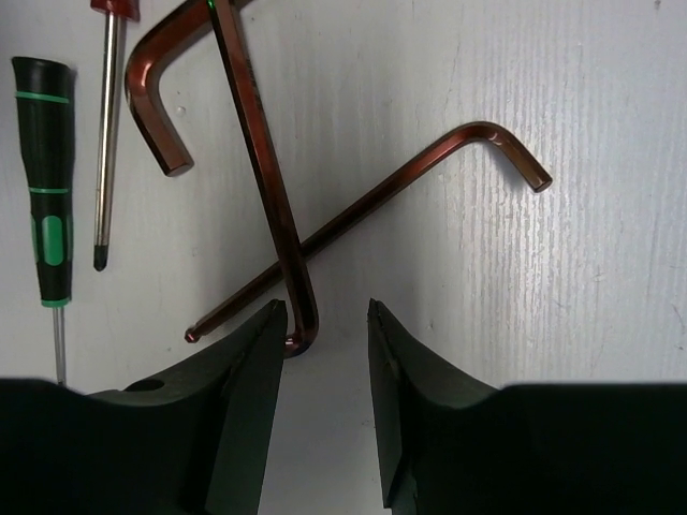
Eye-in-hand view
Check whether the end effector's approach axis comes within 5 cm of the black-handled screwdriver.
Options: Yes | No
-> No
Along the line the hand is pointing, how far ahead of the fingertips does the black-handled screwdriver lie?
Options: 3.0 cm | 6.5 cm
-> 6.5 cm
